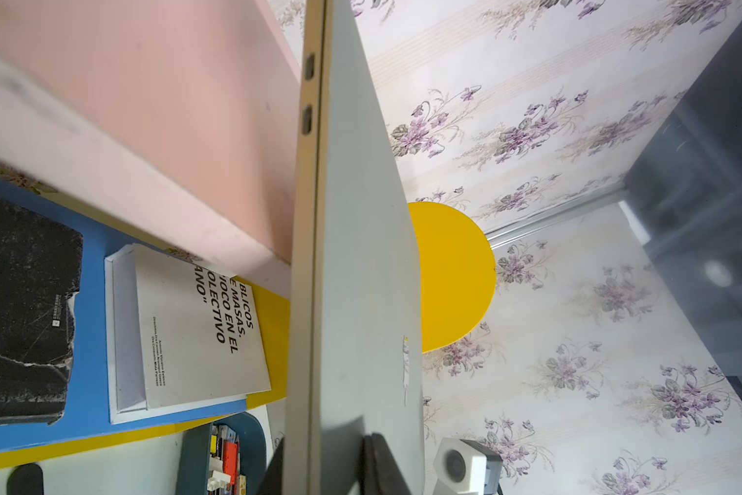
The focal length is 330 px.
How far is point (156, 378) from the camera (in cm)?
30.3
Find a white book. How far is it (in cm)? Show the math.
Location: (186, 359)
Edge pixels: (161, 252), (191, 409)
Span in pixels = √((191 - 161)² + (409 - 252)²) = 160 px
True span ≈ 16.0 cm
Distance = focal length · true span / span in pixels = 330 · 16.0 / 160 = 33.0 cm
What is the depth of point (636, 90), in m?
0.505
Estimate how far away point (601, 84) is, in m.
0.472
